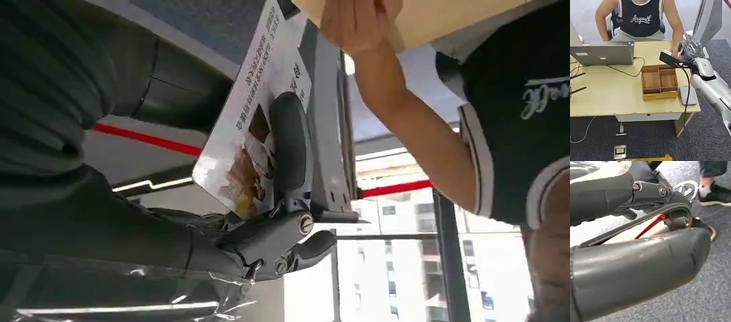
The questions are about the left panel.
In the comparison between pixel [214, 60] and pixel [323, 209], the closer to the camera is pixel [323, 209].
The scene depth at pixel [321, 177] is 1.22 meters.
The distance separating pixel [214, 60] and pixel [321, 177] is roughly 1.23 meters.
